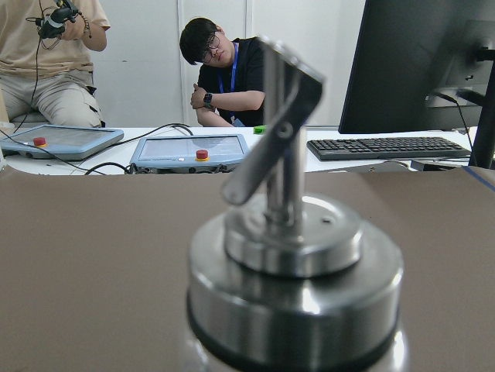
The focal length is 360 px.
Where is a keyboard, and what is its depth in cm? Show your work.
Position in the image: (387, 147)
Endpoints: (310, 149), (461, 146)
Span in the image = sqrt((461 - 310)^2 + (149 - 146)^2) = 151 px
True span ≈ 44.0 cm
Distance from the camera = focal length * true span / span in the image = 360 * 44.0 / 151 = 104.9 cm
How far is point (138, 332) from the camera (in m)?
0.29
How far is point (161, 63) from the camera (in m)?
2.29
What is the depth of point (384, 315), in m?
0.14
